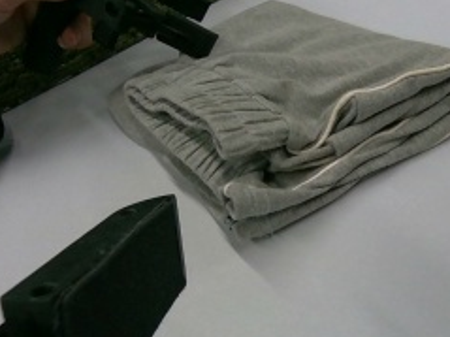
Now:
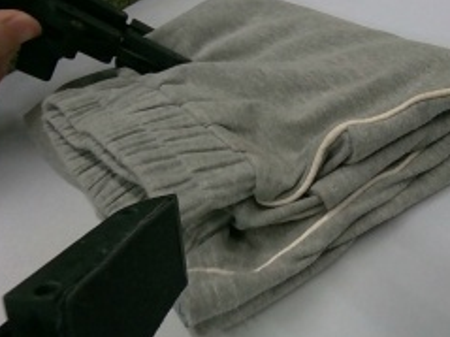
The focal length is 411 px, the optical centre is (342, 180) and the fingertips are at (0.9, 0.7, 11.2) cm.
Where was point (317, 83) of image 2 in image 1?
[335, 70]
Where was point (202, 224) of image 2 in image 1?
[246, 164]
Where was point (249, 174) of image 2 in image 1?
[284, 128]
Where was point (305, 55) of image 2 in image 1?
[327, 51]
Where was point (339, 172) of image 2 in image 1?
[348, 128]
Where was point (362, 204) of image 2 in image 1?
[364, 153]
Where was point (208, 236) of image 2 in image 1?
[249, 171]
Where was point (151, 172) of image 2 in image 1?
[216, 119]
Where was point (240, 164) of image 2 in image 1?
[277, 121]
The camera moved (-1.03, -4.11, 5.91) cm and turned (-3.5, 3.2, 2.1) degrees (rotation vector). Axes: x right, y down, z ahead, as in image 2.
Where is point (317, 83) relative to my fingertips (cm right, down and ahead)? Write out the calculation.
Match in image 1: (335, 70)
Lens distortion: small
Corrected for the turn = (335, 70) rotated by (3.5, -3.2, -2.1) degrees = (307, 43)
Parallax in y = 43 − 83 = -40 px
Pixels from centre = 43 − 180 = -137 px
Depth = (focal length × move down − pixels from centre × move ahead) ÷ parallax = (411 × (-4.11) − (-137) × 5.91) ÷ (-40) = (-1689.21 − (-809.67)) ÷ (-40) = -879.54 ÷ (-40) = 22.0 cm
Right of the camera = (x − centre x) × depth ÷ focal length = (317 − 342) × 22.0 ÷ 411 = -1.3 cm
Down from the camera = (y − centre y) × depth ÷ focal length = (83 − 180) × 22.0 ÷ 411 = -5.2 cm
From the fingertips = (right, down, depth) − fingertips = (-1.3, -5.2, 22.0) − (0.9, 0.7, 11.2) = (-2.2, -5.9, 10.8) cm
Would closing now pinch that exact spot? no
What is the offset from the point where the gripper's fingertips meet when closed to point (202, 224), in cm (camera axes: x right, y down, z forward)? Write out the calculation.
Match in image 1: (246, 164)
Lens distortion: small
Corrected for the turn = (246, 164) rotated by (3.5, -3.2, -2.1) degrees = (220, 142)
Parallax in y = 142 − 224 = -82 px
Pixels from centre = 142 − 180 = -38 px
Depth = (focal length × move down − pixels from centre × move ahead) ÷ parallax = (411 × (-4.11) − (-38) × 5.91) ÷ (-82) = (-1689.21 − (-224.58)) ÷ (-82) = -1464.63 ÷ (-82) = 17.9 cm
Right of the camera = (x − centre x) × depth ÷ focal length = (202 − 342) × 17.9 ÷ 411 = -6.1 cm
Down from the camera = (y − centre y) × depth ÷ focal length = (224 − 180) × 17.9 ÷ 411 = 1.9 cm
From the fingertips = (right, down, depth) − fingertips = (-6.1, 1.9, 17.9) − (0.9, 0.7, 11.2) = (-7.0, 1.2, 6.7) cm
Would closing now pinch that exact spot? no
